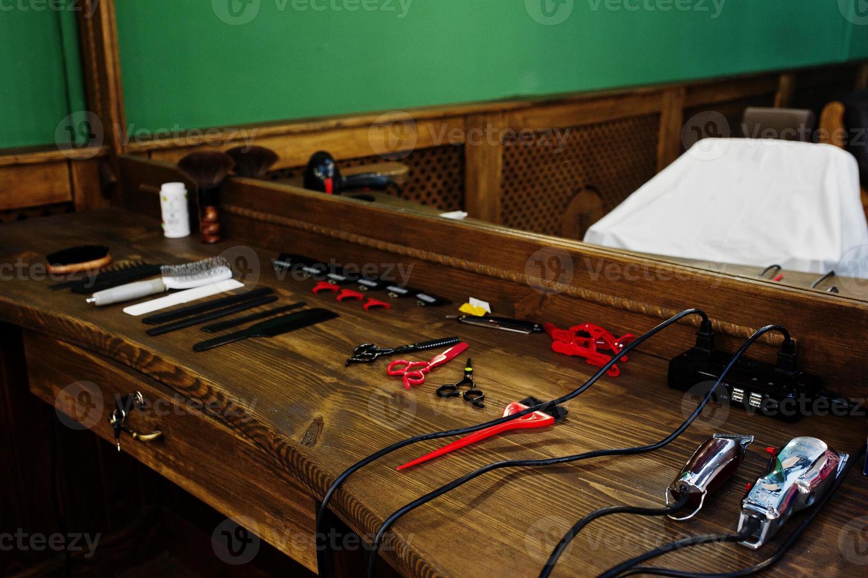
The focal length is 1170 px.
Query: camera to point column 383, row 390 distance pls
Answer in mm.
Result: Approximately 1461 millimeters
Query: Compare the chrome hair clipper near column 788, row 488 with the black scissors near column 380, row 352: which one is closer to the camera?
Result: The chrome hair clipper
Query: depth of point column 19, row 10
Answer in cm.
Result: Approximately 231.7 centimeters
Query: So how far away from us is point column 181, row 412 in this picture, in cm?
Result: Approximately 155.5 centimeters
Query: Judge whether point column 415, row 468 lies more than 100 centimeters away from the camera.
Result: Yes
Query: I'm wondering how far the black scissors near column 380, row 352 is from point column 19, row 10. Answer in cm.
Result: Approximately 123.4 centimeters
